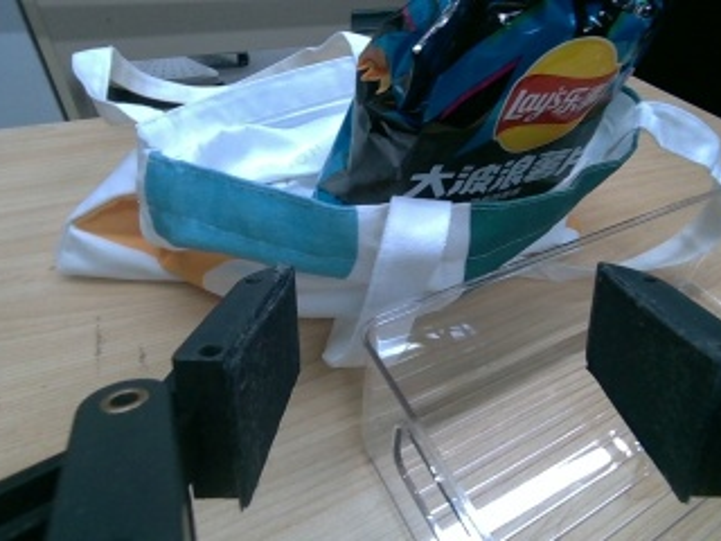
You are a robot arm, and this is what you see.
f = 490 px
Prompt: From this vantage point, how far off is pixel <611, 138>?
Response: Around 26.3 cm.

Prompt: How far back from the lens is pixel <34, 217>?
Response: Around 35.4 cm.

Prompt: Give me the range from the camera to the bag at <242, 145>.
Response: Depth: 34.3 cm.

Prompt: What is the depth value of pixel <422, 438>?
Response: I'd estimate 15.2 cm.

